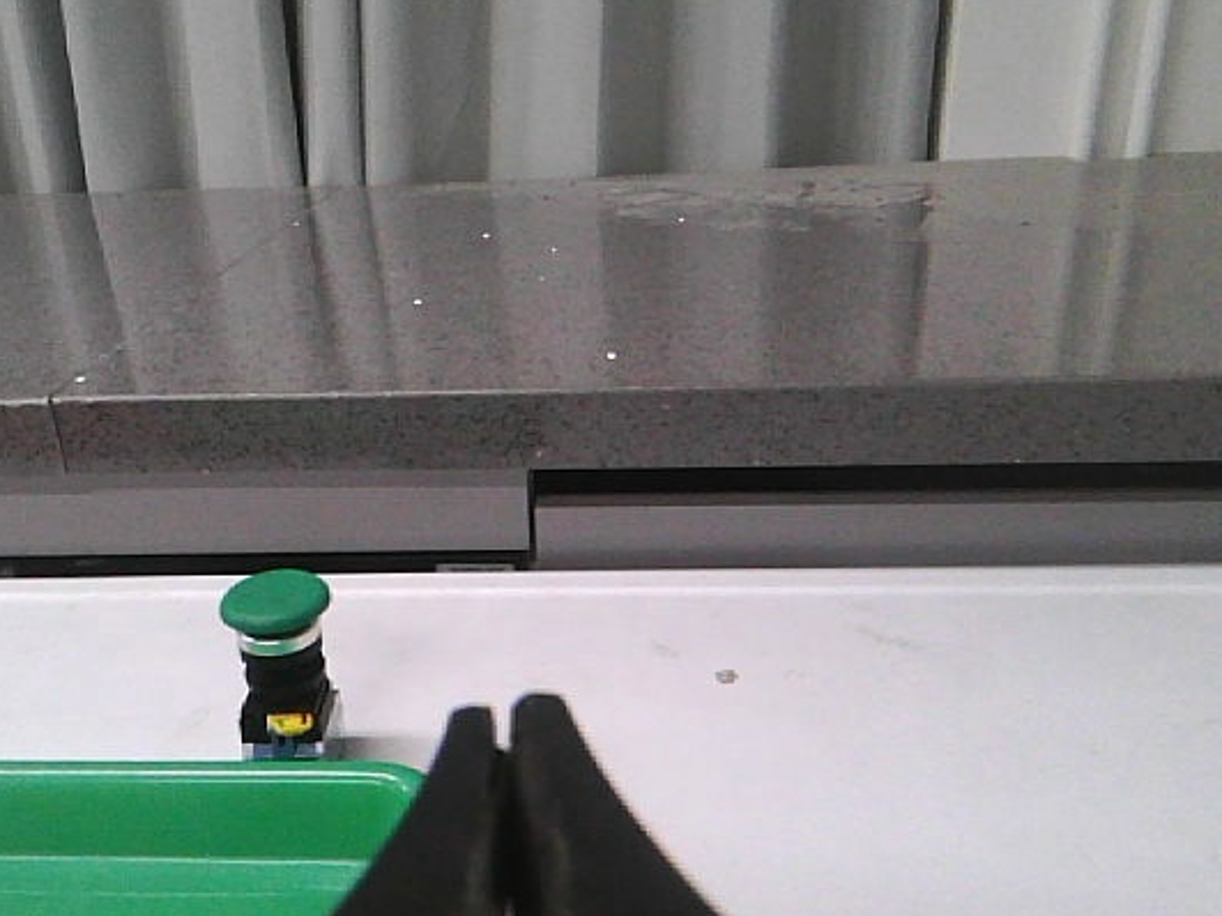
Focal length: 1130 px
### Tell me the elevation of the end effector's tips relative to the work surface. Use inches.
7.8

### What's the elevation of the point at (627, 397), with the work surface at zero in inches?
3.7

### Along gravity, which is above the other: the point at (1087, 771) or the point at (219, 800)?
point at (219, 800)

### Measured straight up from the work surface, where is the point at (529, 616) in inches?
0.0

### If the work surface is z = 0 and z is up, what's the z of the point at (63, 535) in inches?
0.8

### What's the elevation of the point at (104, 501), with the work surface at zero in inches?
1.5

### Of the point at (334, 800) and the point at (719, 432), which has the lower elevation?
point at (334, 800)

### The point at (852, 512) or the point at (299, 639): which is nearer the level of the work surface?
point at (852, 512)

